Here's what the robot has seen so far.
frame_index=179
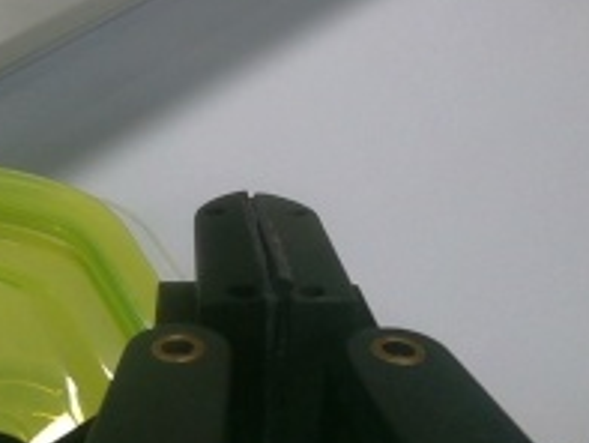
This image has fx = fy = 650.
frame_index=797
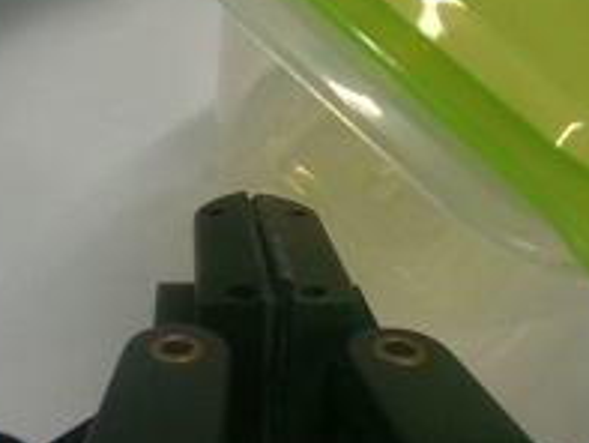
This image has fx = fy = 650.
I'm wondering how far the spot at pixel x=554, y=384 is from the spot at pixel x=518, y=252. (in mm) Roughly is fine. 27
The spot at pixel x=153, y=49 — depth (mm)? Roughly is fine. 146
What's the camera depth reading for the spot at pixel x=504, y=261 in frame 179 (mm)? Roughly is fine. 199
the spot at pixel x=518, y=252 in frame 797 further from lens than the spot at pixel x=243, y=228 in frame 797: Yes.
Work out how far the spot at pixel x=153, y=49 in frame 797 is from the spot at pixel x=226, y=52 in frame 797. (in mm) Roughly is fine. 16
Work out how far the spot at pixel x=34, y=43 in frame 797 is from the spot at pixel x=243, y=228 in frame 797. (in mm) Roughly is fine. 69
